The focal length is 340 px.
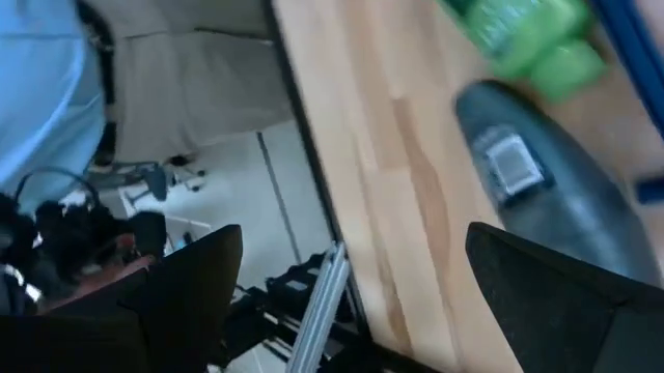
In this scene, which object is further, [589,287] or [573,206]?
[573,206]

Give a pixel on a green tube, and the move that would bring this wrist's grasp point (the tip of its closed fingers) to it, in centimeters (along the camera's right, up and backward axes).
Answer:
[519,36], offset (6.5, 7.8, -2.5)

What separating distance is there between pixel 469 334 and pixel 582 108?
0.165 m

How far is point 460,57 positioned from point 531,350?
0.486ft

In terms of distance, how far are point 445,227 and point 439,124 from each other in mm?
68

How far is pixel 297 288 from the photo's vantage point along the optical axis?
467mm

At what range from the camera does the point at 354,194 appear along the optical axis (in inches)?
11.19

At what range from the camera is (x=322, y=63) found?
0.861 feet

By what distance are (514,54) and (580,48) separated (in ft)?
0.074

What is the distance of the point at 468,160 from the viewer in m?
0.195

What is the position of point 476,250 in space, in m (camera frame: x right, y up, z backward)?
(0.044, -0.020, -0.102)

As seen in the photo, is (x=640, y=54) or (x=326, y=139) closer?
(x=640, y=54)

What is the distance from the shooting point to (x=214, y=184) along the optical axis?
1.718 metres

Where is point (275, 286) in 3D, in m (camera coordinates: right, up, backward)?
(-0.081, -0.149, -0.498)

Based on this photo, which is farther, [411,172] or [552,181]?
[411,172]

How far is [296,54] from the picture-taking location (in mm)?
284

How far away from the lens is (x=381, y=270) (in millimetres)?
289

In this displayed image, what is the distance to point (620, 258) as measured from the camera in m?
0.133
